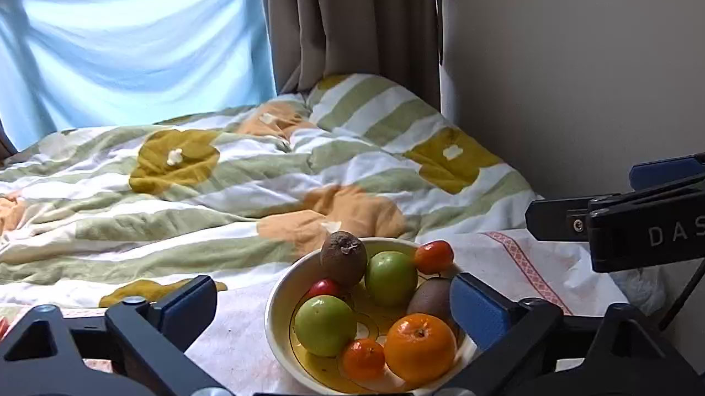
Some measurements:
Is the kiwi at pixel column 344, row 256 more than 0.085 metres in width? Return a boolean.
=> False
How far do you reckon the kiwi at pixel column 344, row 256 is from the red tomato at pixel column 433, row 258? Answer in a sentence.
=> It's about 0.085 metres.
